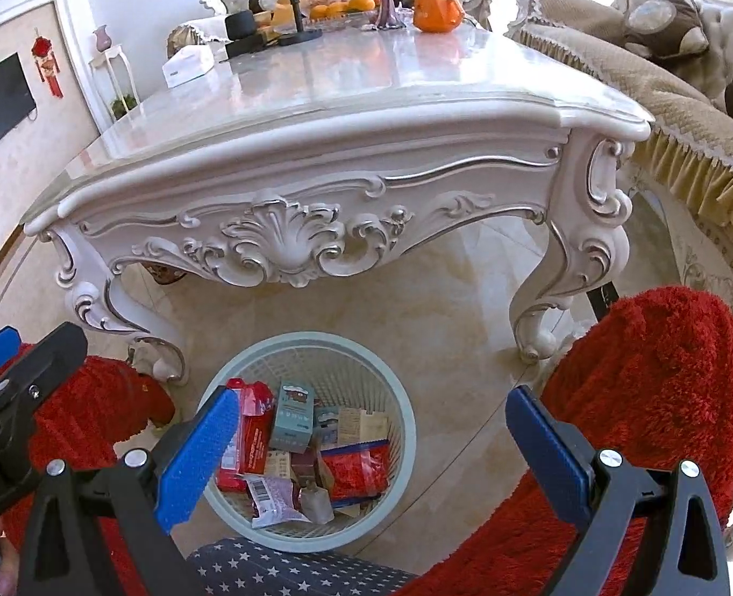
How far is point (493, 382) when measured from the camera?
0.548 metres

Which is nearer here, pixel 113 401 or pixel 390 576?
pixel 390 576

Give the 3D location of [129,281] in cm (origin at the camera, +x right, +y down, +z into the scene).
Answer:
(-73.9, -4.9, 83.1)

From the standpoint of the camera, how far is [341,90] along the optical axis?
225 mm

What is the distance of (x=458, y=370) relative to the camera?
570mm

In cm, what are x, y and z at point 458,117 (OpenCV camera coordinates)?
(6.8, -13.5, 21.4)

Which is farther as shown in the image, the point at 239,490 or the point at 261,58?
the point at 261,58

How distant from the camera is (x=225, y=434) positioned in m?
0.097

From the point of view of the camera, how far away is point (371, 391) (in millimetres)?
393

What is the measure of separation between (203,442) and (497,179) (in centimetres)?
32.3

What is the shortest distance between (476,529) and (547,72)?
24.53 inches

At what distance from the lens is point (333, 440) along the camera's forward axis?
378 mm

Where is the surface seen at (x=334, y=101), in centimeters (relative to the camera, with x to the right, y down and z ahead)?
(-2.4, -14.4, 21.1)

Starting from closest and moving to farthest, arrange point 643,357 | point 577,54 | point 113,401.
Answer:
point 643,357 → point 113,401 → point 577,54

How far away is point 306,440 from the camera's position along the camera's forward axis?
1.196 ft

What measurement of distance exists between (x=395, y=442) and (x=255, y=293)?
1.726 feet

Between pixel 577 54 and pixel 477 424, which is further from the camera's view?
pixel 577 54

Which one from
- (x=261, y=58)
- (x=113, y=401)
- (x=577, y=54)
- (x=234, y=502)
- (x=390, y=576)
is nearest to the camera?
(x=390, y=576)

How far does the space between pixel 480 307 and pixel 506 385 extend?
175 mm

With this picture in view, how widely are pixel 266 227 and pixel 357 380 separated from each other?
0.211 m

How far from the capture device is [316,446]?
1.262 ft

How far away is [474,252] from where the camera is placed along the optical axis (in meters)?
0.736

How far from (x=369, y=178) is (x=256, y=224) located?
0.388ft
